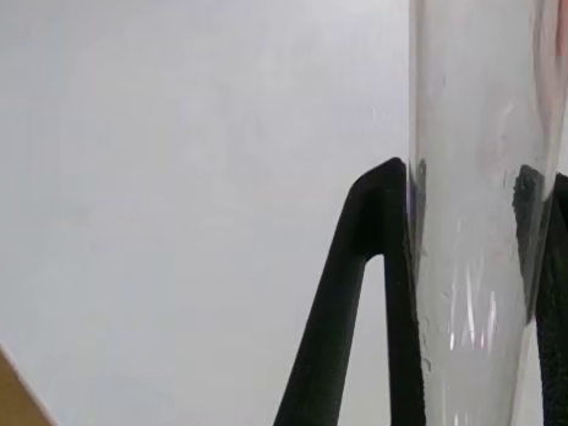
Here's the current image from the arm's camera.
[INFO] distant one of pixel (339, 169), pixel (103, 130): pixel (103, 130)
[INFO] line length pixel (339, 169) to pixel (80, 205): 15.0 cm
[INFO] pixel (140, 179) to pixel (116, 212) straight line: 2.6 cm
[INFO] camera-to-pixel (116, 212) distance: 39.5 cm
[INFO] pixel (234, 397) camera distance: 40.1 cm
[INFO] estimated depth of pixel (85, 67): 37.1 cm
